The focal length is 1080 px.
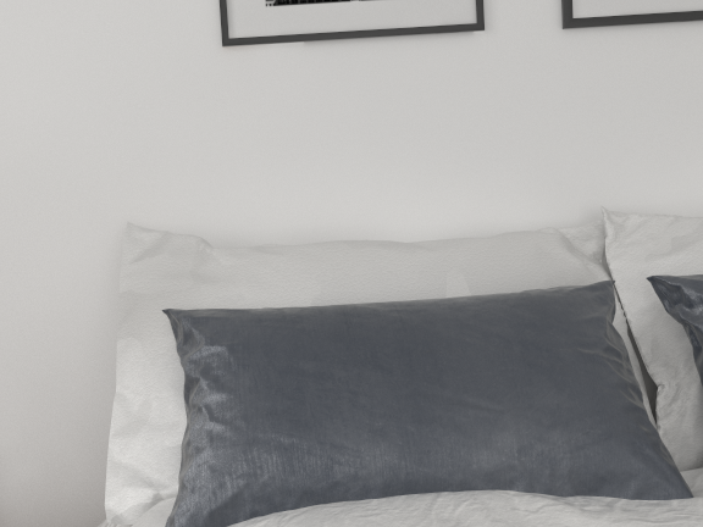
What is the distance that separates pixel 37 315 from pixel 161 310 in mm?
401

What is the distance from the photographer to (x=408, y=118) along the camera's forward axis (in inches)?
90.0

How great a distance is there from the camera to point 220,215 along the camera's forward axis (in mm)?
2266

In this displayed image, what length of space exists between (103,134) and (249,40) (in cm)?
36

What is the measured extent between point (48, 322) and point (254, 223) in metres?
0.48

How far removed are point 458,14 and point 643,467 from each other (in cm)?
104

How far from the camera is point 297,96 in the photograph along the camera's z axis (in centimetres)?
226

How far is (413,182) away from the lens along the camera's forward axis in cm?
230

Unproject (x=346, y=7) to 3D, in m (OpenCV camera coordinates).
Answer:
(-0.01, -0.53, 2.25)

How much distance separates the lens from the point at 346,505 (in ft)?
5.34

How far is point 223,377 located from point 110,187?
0.67 m

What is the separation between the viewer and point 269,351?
1.77m

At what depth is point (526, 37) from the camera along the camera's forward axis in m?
2.29

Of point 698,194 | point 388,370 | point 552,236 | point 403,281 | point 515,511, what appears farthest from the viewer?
point 698,194

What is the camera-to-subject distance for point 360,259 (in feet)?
6.71

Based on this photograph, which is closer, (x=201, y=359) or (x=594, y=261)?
(x=201, y=359)

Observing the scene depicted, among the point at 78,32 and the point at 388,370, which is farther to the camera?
the point at 78,32

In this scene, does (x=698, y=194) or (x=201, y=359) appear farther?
(x=698, y=194)

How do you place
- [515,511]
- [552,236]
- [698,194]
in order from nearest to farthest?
[515,511], [552,236], [698,194]

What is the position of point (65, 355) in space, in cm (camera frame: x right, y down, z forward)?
(-61, 20, 226)

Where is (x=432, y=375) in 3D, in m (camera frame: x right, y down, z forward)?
(0.13, 0.18, 1.73)

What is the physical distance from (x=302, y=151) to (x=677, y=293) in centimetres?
80

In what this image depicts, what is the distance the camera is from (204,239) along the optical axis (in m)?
2.15
